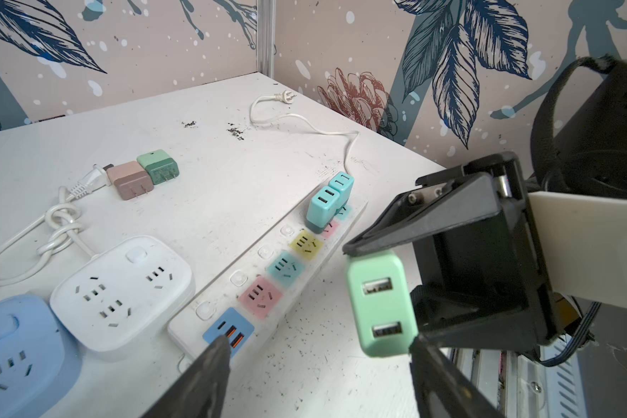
Operator: Would a leftward sideways sweep of the gripper, in the camera's view, be the direction that could clip the white power strip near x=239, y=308? Answer in JSON.
Robot: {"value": "yes"}
Operator: In the camera's view, shifting the gripper which way, right or left, would widen the sideways gap to the white power strip? Answer in JSON.
Robot: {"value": "right"}
Operator: Would the white power strip need a longer hook than the plug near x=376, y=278 to pull it in to the camera? Answer in JSON.
Robot: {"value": "yes"}
